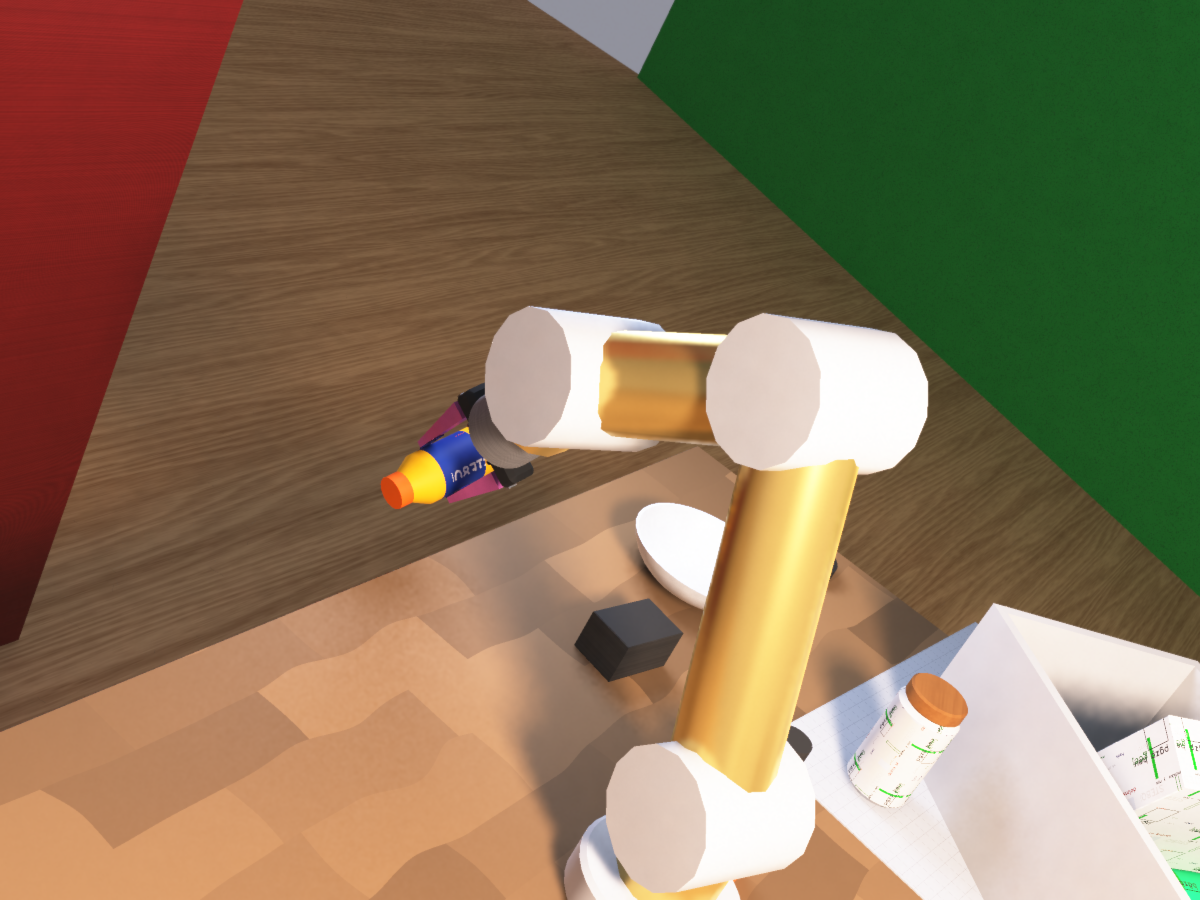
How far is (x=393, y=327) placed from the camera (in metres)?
3.509

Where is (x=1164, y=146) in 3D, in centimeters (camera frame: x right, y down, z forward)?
(168.9, -90.8, 455.2)

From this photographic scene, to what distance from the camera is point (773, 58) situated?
19.191 ft

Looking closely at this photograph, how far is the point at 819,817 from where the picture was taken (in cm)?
132.0

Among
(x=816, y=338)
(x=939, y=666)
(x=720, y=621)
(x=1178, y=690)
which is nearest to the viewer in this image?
(x=816, y=338)

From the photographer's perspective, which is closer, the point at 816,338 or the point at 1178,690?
the point at 816,338

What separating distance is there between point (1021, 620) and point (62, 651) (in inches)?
55.19

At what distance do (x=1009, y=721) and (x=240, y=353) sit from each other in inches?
83.10

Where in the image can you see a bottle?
[435, 471]

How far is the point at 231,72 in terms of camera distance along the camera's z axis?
172.97 inches

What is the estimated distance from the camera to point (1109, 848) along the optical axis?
47.72 inches

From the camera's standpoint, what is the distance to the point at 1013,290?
4.935 meters

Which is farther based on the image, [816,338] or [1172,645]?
[1172,645]

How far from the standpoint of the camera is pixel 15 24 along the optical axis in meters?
1.500

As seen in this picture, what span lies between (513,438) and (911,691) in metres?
0.460

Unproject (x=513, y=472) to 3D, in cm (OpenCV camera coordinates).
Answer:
(-7.0, 1.8, 123.9)

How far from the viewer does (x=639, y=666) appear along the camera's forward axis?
1369 mm

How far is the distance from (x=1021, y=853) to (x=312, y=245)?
273.4 centimetres
